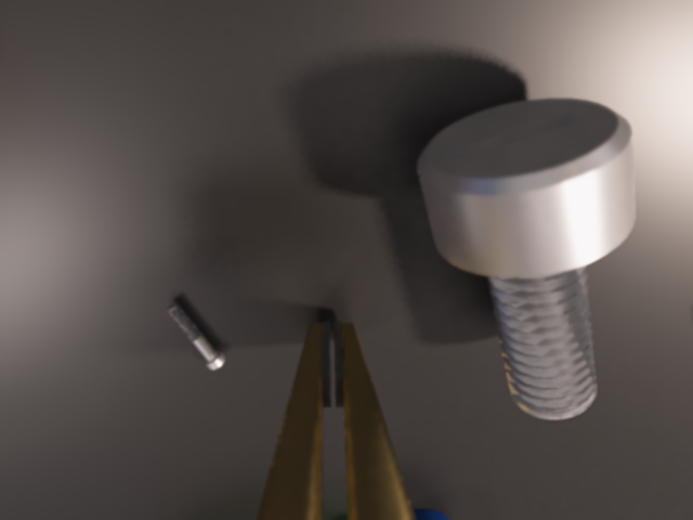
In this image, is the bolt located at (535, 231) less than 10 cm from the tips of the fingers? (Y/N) Y.
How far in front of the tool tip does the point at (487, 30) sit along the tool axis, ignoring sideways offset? 1 cm.
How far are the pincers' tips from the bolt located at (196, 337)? 3 cm.
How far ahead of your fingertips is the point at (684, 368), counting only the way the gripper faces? 1 cm.
